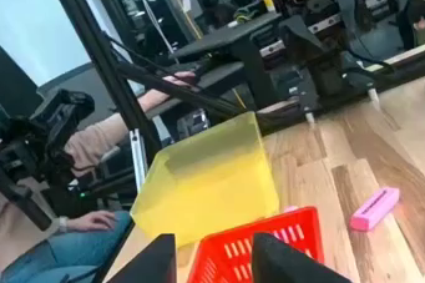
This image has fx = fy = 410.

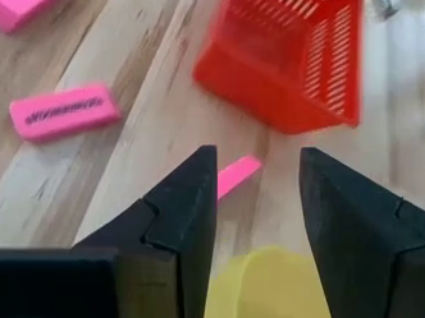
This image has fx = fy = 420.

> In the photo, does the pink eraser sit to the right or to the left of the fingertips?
left
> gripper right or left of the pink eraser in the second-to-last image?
left
